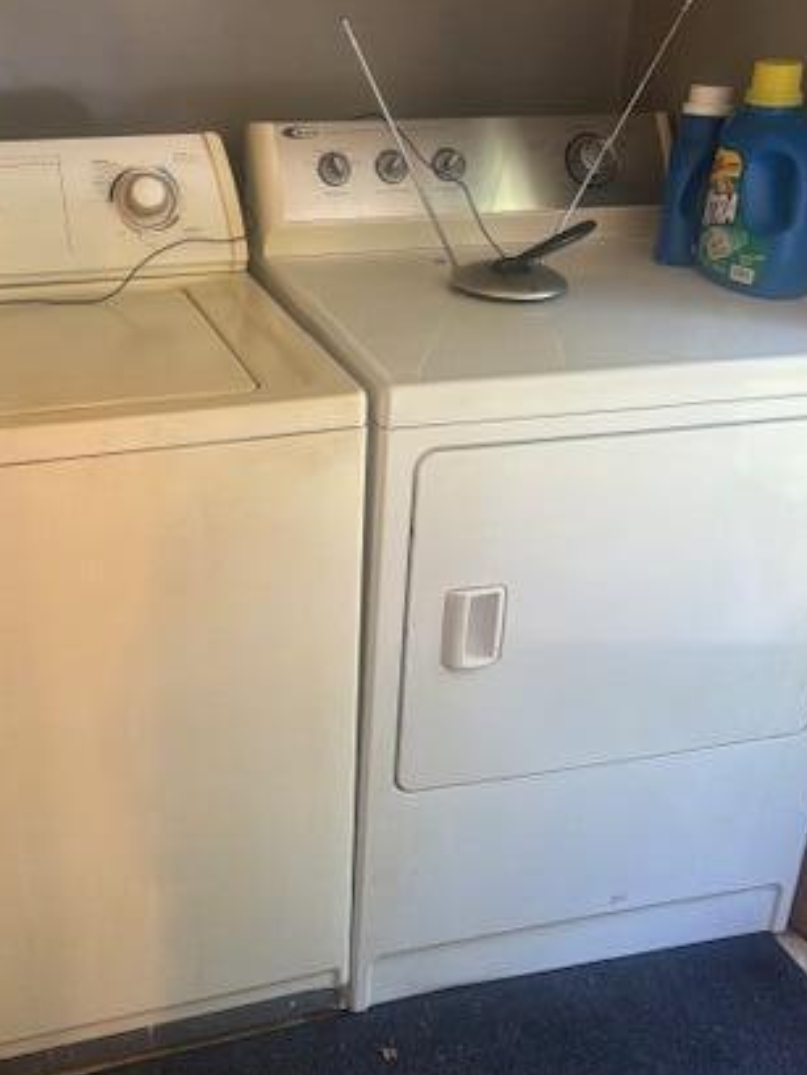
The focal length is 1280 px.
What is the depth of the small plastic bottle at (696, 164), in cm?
183.1
